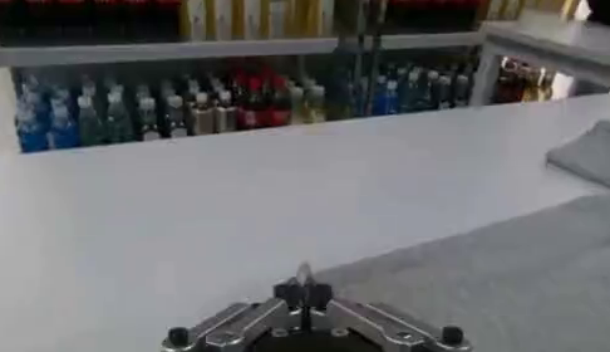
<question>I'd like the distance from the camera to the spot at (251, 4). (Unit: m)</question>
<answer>0.972 metres</answer>
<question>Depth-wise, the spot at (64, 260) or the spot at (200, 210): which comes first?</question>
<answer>The spot at (64, 260)</answer>
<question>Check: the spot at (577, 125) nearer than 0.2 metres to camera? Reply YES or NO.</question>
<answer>NO</answer>
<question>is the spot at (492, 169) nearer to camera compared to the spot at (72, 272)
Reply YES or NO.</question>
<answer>NO</answer>
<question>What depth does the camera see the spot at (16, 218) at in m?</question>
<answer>0.231 metres</answer>
